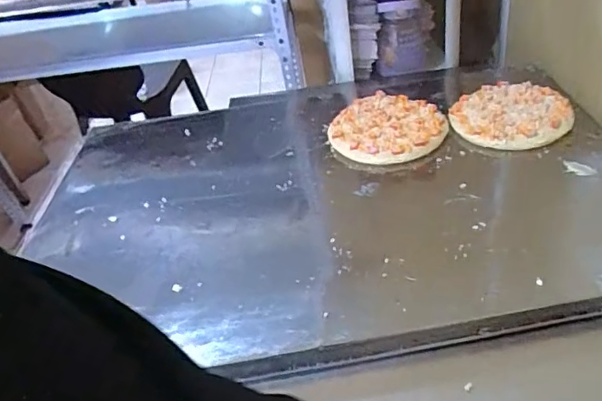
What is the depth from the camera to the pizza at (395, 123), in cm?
89.5
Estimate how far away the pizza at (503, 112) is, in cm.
88.7
